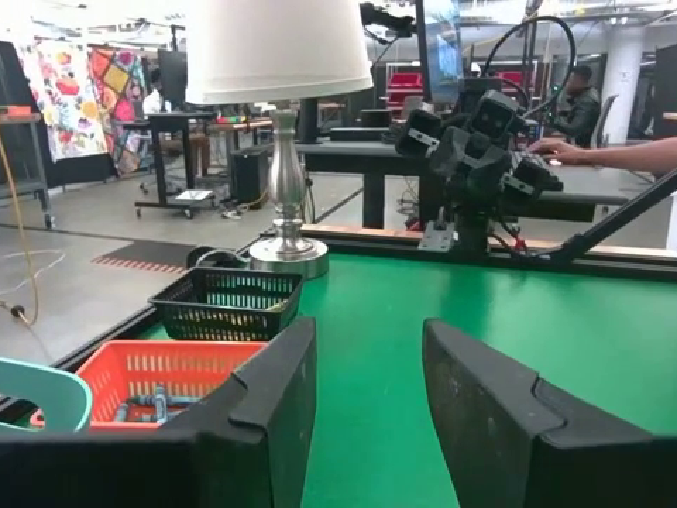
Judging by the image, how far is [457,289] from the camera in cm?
64.9

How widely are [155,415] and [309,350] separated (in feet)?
1.146

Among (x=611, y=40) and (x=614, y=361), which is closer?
(x=614, y=361)

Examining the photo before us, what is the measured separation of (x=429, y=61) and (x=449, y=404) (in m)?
1.071

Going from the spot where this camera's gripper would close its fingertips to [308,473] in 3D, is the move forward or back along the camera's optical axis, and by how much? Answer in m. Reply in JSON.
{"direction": "forward", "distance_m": 0.221}

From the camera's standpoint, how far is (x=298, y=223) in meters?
0.713

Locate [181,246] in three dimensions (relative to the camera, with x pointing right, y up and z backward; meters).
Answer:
(-1.227, 0.060, -3.534)

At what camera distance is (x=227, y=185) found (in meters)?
5.020

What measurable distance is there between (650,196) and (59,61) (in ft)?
19.509

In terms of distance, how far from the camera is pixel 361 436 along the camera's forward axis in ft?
1.202

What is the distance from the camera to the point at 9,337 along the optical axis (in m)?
2.222

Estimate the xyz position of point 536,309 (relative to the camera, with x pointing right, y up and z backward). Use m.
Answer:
(0.254, -0.071, -0.588)

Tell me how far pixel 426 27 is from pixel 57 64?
17.636 feet

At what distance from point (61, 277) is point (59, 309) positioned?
54.1 centimetres

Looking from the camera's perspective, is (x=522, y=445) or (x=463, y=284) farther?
(x=463, y=284)

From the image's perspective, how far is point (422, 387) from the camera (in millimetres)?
431

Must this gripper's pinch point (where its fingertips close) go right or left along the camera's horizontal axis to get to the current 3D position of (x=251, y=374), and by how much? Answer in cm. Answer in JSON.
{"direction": "left", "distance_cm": 2.2}

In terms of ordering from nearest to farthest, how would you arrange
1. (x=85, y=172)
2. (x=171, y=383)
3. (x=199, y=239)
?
(x=171, y=383) < (x=199, y=239) < (x=85, y=172)

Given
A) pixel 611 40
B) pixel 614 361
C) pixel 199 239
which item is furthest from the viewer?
pixel 611 40

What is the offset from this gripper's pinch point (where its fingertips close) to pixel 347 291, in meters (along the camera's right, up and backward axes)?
(0.005, -0.033, -0.536)

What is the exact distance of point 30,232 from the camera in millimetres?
3864

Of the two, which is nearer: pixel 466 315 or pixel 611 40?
pixel 466 315

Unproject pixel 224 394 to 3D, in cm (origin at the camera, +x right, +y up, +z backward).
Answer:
(-1.7, -2.1, -6.7)

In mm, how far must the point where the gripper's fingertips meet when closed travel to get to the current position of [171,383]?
344

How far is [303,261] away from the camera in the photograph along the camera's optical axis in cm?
68.7

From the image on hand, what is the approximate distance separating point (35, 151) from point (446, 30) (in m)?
4.130

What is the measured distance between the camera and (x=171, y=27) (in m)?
5.004
